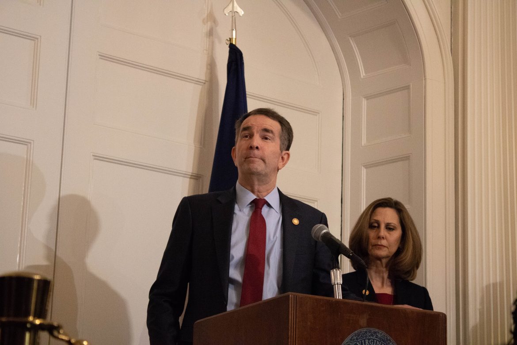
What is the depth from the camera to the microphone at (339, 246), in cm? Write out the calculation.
Opposite edges: (316, 224), (364, 269)
Real size across the line of sight: about 21.9 cm
Size in pixels = sqrt((364 - 316)^2 + (269 - 224)^2) = 66 px
Focal length: about 680 px
Distance = focal length * real size / size in pixels = 680 * 21.9 / 66 = 225.6 cm
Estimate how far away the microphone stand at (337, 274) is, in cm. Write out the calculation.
Opposite edges: (334, 255), (338, 298)
Real size across the line of sight: about 14.4 cm
Size in pixels = sqrt((338 - 334)^2 + (298 - 255)^2) = 43 px
Distance = focal length * real size / size in pixels = 680 * 14.4 / 43 = 227.7 cm
